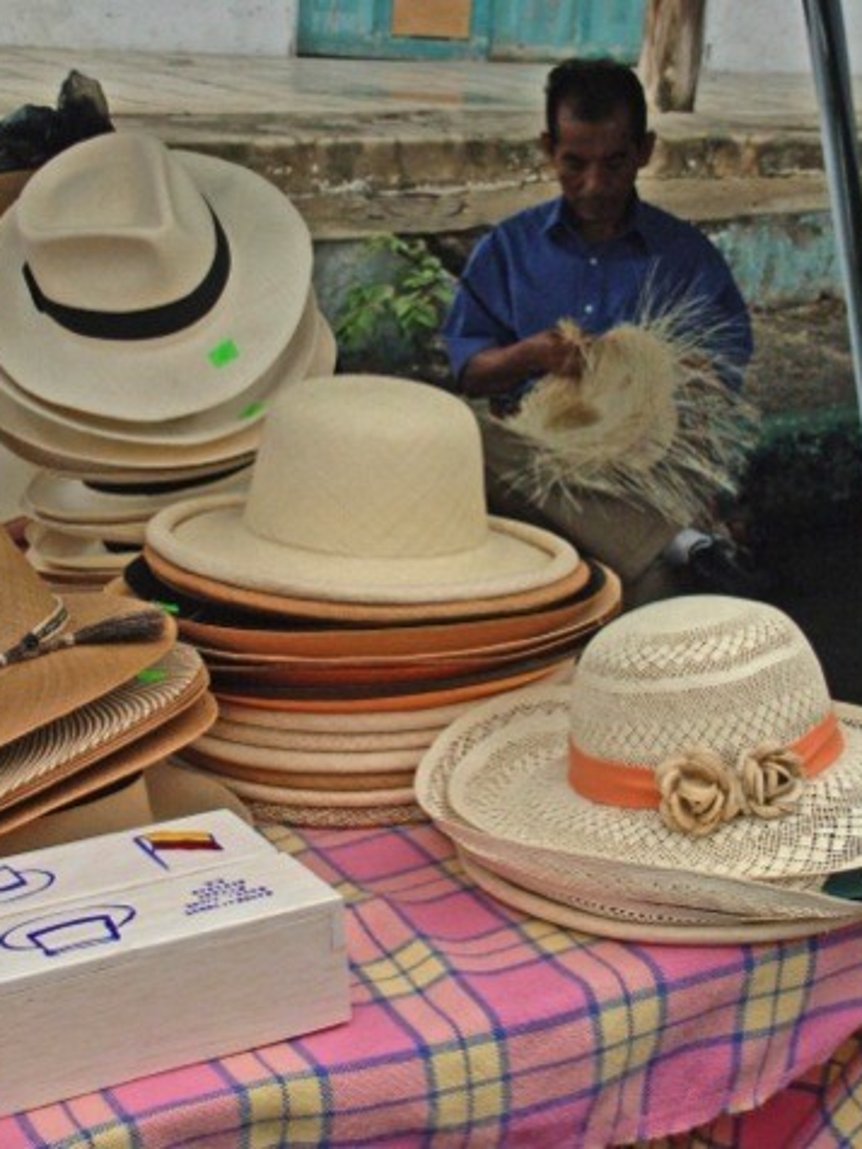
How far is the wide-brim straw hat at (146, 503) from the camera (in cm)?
262.7
